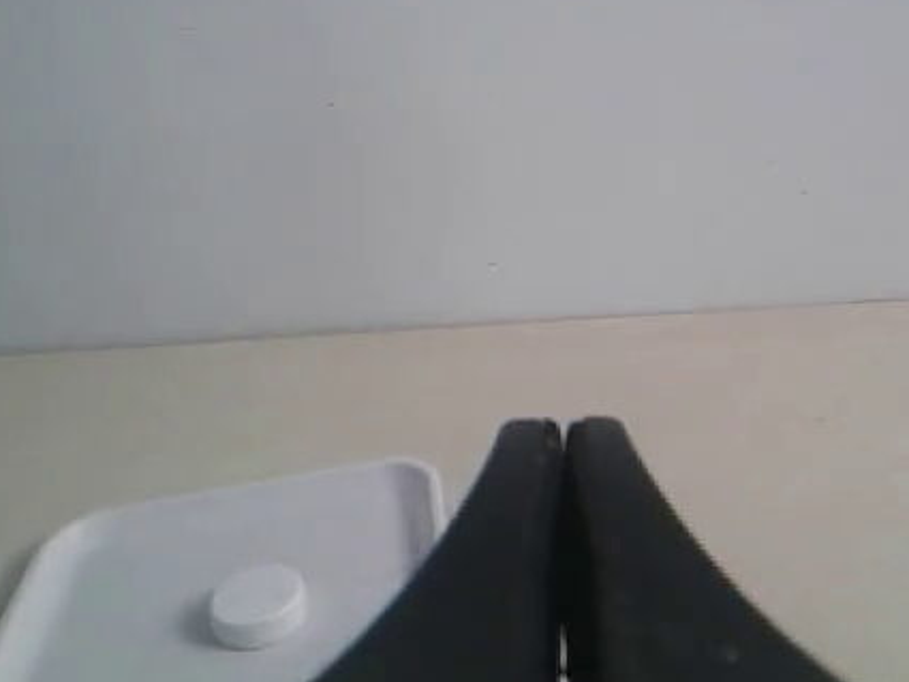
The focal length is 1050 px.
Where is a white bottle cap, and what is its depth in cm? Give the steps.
Pixel: (259, 608)
Opposite edges: (211, 614), (304, 600)
Span in pixels = √((304 - 211)² + (614 - 600)²) = 94 px
Physical span ≈ 3.9 cm
Distance = focal length · physical span / span in pixels = 1050 · 3.9 / 94 = 43.6 cm
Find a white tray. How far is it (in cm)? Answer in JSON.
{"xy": [101, 663], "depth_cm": 44.9}
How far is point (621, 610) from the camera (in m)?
0.079
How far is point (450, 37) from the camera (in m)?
0.662
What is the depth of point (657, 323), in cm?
71.6
